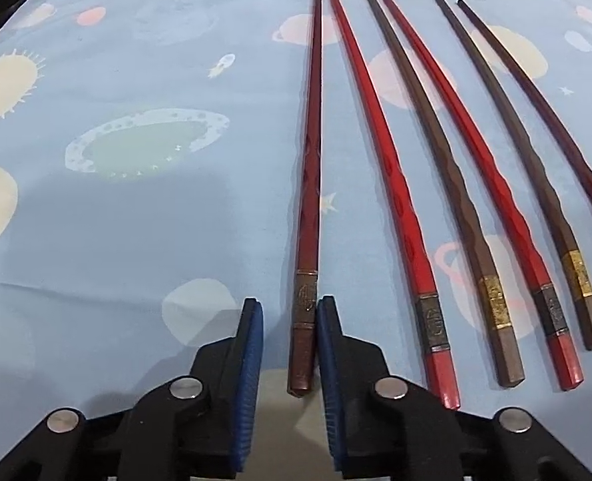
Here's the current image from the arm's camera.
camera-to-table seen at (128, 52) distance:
8 inches
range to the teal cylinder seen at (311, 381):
not in view
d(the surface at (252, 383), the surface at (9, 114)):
8 inches
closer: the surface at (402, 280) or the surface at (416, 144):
the surface at (402, 280)
